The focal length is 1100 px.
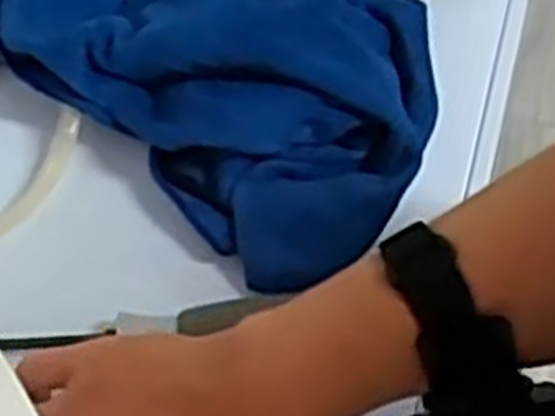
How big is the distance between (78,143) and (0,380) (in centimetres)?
29.2

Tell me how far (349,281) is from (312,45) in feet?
0.578

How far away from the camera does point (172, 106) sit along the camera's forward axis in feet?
1.936

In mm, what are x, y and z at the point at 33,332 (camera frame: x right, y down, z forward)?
(-129, 66, 576)

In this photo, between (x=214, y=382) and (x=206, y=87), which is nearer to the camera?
(x=214, y=382)

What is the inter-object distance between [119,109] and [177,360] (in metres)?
0.195

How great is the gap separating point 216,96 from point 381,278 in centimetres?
17.1

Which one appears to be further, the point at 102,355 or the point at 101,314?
the point at 101,314

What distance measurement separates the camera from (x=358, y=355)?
441 millimetres

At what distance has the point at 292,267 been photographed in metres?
0.589

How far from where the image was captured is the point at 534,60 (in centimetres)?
186.5

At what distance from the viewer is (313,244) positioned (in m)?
0.591

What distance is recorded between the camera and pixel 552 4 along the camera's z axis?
182.9 centimetres

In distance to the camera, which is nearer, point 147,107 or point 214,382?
point 214,382

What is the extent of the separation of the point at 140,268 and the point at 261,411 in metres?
0.168

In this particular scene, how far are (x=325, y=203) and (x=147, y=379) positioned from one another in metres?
0.176

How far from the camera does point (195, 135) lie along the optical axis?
583 mm

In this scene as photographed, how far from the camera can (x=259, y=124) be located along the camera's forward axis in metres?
0.585

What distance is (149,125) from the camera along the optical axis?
59.9cm

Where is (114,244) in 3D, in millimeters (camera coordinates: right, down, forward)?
(-89, 20, 598)

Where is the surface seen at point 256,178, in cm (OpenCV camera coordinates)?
(-1.2, -1.6, 59.5)
